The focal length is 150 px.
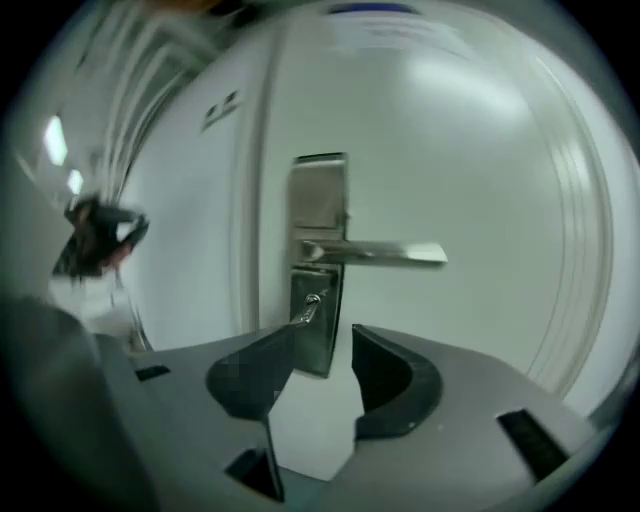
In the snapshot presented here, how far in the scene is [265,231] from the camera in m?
0.21

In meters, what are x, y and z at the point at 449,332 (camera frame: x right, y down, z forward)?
(0.173, 0.108, 0.154)

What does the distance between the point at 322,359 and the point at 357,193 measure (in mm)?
239

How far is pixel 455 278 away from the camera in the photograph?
153 millimetres

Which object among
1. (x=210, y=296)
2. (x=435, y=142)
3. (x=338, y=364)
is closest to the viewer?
(x=435, y=142)

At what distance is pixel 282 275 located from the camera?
21.1 cm

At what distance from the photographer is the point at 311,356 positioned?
0.660 feet

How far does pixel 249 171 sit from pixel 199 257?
0.970ft

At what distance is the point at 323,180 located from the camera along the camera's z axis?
0.18m

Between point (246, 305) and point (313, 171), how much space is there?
11.28 inches

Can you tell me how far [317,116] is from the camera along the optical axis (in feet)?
0.58

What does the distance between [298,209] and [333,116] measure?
149 mm

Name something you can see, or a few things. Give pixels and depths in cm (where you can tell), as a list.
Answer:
- lever handle [385, 253]
- key [308, 311]: 19.2 cm
- tall metal lock plate [318, 201]: 18.4 cm
- white door [470, 151]

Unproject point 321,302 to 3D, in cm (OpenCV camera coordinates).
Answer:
(0.0, 6.4, 19.0)

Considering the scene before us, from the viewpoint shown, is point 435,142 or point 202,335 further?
point 202,335

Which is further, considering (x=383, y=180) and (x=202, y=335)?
(x=202, y=335)

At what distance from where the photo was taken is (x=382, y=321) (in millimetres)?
180

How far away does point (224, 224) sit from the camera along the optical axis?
316 mm
